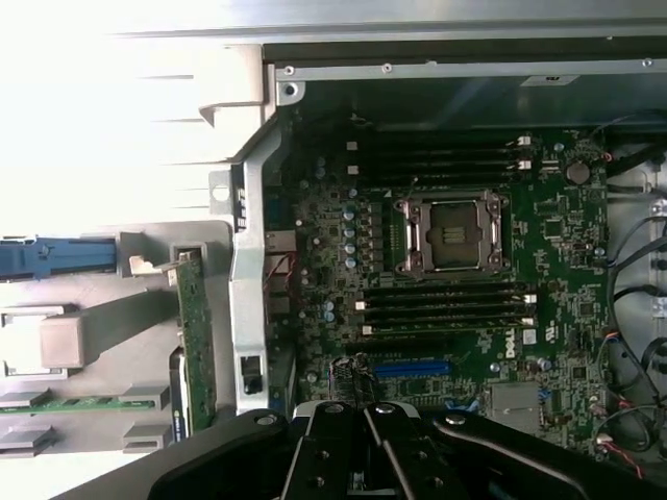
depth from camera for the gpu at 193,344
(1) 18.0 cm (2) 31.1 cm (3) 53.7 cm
2

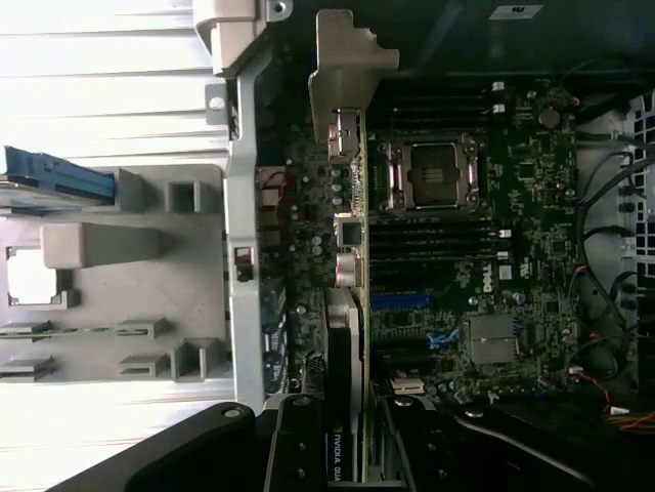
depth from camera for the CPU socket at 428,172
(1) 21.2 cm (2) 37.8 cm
2

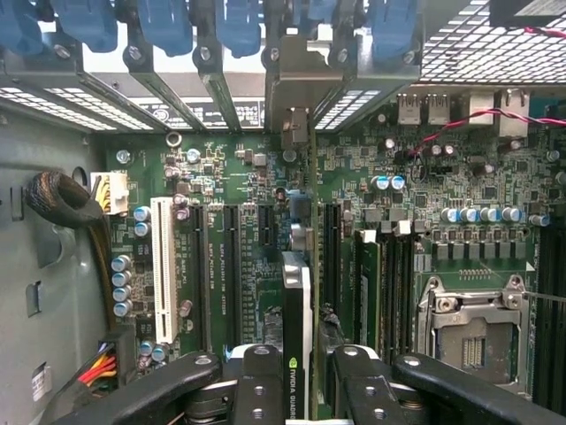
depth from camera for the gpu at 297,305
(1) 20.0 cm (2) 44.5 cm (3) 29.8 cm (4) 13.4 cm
4

